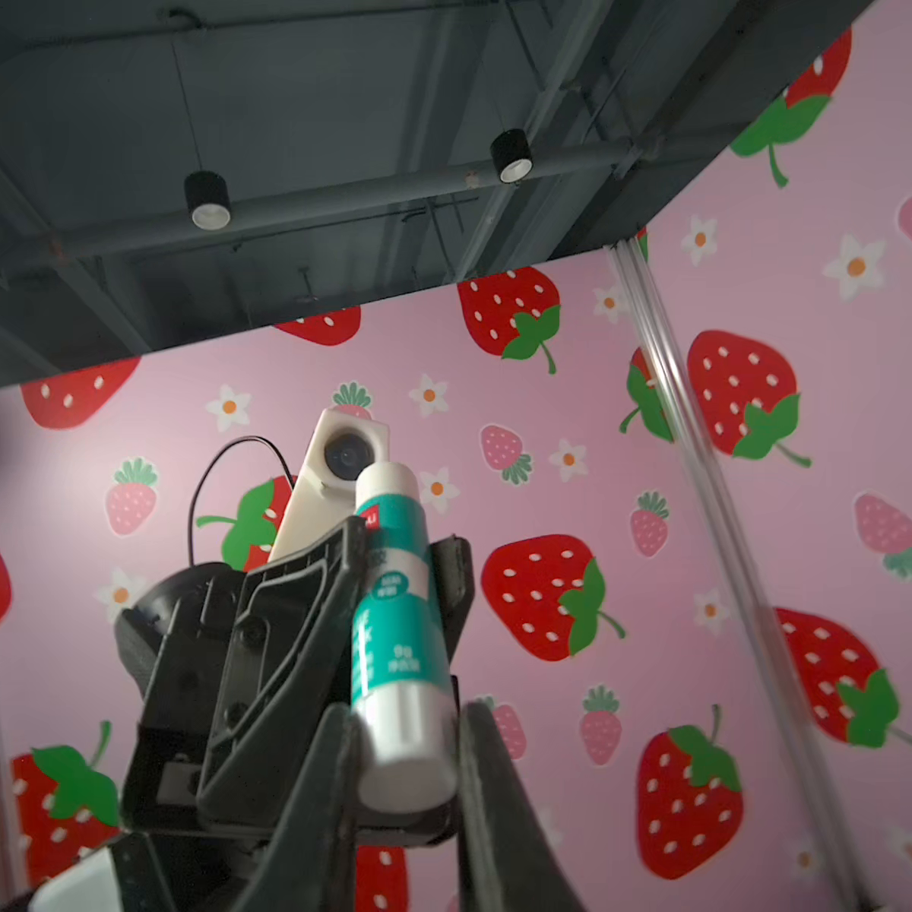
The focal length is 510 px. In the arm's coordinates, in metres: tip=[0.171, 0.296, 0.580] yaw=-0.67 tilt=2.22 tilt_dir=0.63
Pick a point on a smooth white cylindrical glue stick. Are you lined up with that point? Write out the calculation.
Smooth white cylindrical glue stick: at (396, 632)
Where the gripper would land if lowered straight down: (407, 738)
Offset right in the picture ≈ 0.004 m
Offset up in the picture ≈ -0.003 m
Picture right, in the arm's axes = (cos(yaw), sin(yaw)) = (cos(-0.67), sin(-0.67)) = (0.784, -0.621)
Picture up, in the arm's axes = (-sin(yaw), cos(yaw)) = (0.621, 0.784)
Move = offset right × picture right + offset up × picture up = 0.004 × (0.784, -0.621) + (-0.003) × (0.621, 0.784) = (0.001, -0.005) m
New position = tip + move = (0.171, 0.296) + (0.001, -0.005) = (0.172, 0.291) m
Distance to move = √(0.001² + (-0.005)²) = 0.005 m
Lined up (within 0.02 m)? 0.005 < 0.02, so yes
